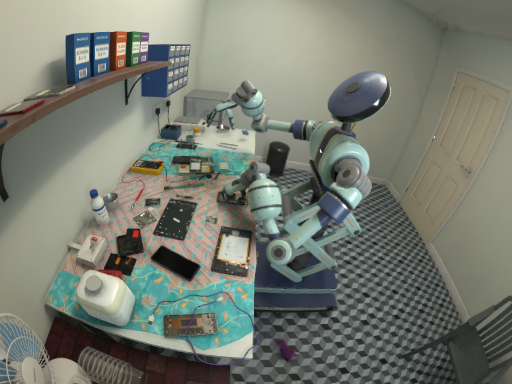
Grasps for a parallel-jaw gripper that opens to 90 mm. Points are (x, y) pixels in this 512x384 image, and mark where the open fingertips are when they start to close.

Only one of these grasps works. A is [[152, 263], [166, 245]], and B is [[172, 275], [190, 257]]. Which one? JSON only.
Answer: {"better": "B", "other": "off_balance"}

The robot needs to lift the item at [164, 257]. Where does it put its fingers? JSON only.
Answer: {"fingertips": [[167, 272], [182, 253]]}

